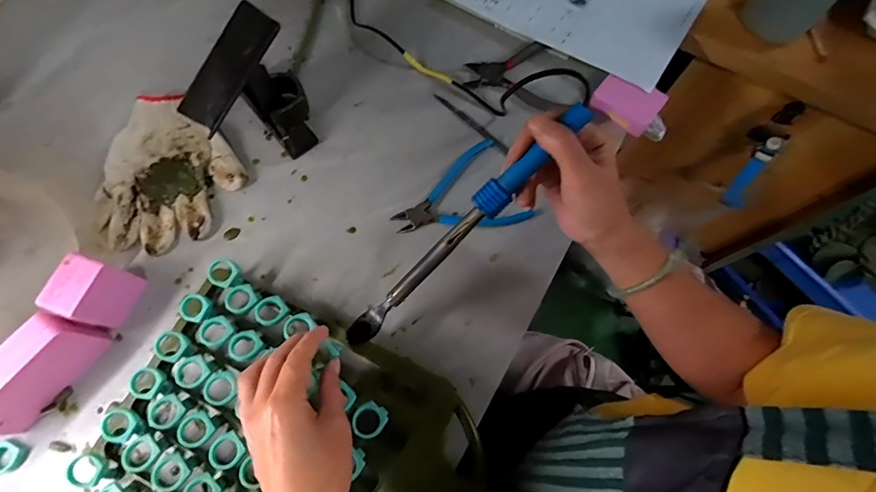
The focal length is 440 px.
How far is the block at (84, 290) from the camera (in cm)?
41.8
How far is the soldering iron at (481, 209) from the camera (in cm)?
37.2
